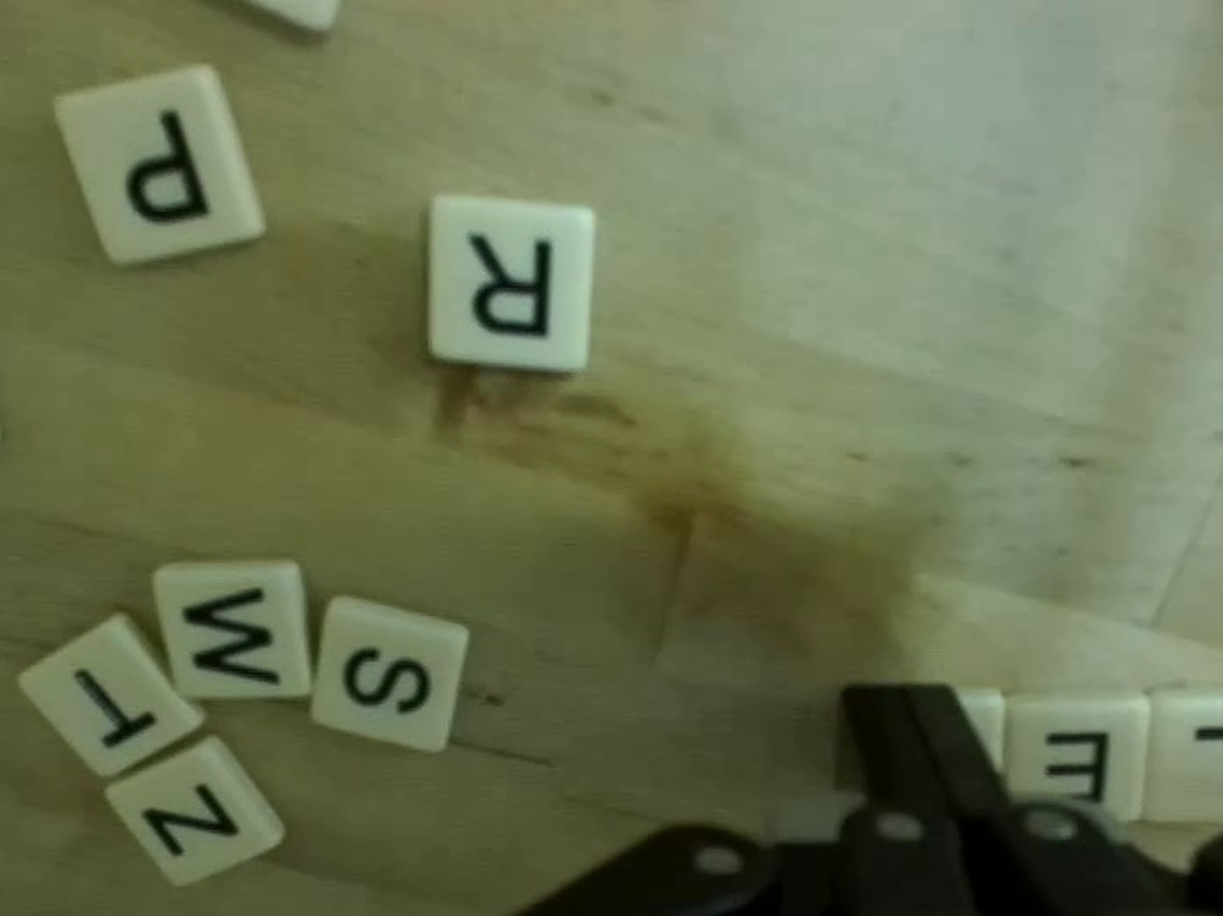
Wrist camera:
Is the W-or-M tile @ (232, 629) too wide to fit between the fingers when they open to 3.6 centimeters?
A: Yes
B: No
B
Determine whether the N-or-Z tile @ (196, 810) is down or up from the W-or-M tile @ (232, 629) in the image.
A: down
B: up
A
